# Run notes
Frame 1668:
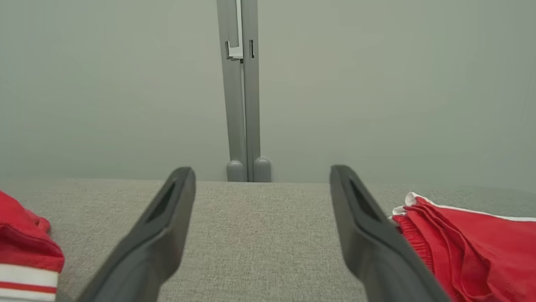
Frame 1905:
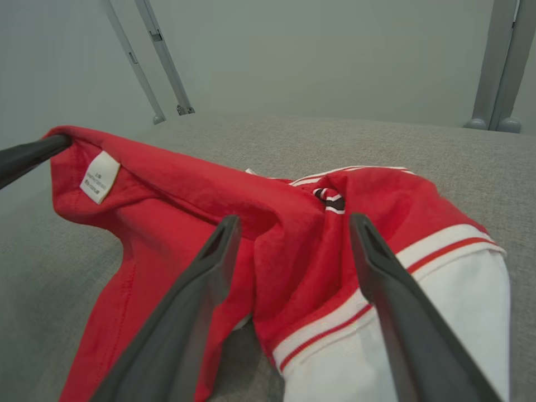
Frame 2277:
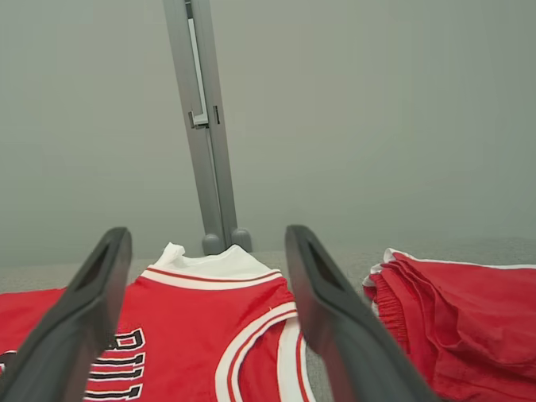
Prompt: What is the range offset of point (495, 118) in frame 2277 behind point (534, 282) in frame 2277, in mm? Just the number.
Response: 379

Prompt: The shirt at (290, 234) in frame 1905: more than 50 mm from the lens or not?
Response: Yes

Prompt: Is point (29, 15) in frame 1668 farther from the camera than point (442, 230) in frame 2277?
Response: No

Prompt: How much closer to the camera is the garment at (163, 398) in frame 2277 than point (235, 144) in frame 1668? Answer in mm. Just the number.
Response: 478

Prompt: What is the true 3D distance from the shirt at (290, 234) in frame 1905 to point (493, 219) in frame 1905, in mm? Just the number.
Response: 153

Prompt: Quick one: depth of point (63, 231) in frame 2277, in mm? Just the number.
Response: 779

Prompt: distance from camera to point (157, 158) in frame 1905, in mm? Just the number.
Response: 178

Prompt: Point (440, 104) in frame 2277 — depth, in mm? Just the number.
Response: 714

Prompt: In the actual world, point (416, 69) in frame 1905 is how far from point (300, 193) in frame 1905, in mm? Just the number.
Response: 545

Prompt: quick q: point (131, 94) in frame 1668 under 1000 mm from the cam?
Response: Yes

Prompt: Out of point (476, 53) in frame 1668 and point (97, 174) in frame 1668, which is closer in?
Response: point (476, 53) in frame 1668

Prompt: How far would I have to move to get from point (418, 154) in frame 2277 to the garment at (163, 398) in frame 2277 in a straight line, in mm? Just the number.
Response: 626

